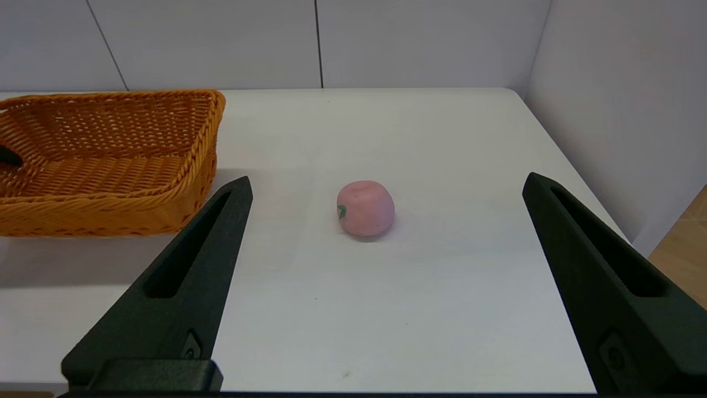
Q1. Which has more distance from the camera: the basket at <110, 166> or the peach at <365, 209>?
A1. the basket

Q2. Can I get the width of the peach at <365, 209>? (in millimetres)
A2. 62 millimetres

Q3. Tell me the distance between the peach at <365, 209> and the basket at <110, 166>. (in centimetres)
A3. 36.8 centimetres

